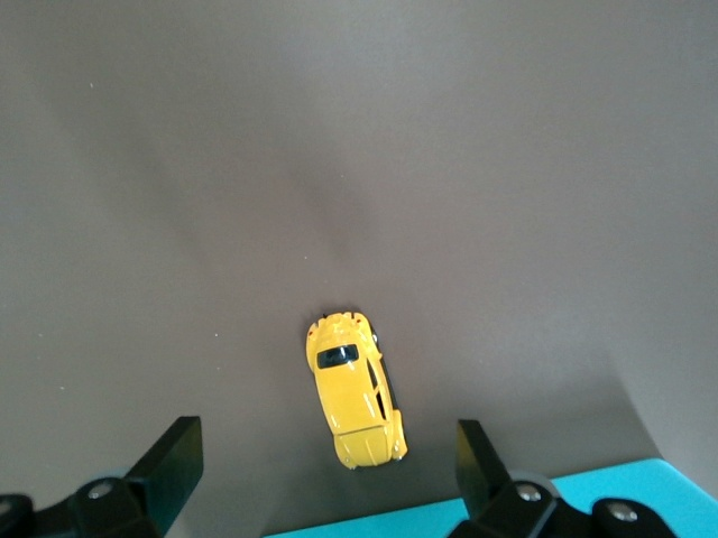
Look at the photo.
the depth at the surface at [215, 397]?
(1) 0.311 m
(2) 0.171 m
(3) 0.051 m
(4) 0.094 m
1
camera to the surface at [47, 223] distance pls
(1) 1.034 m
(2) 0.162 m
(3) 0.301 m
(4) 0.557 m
3
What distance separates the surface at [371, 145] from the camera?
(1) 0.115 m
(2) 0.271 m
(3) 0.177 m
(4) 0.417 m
2
